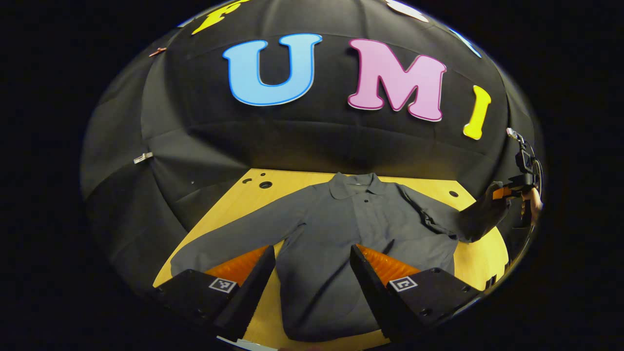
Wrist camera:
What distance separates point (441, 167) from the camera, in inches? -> 21.5 in
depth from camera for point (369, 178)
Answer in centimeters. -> 61.9 cm
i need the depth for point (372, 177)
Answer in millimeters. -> 618 mm
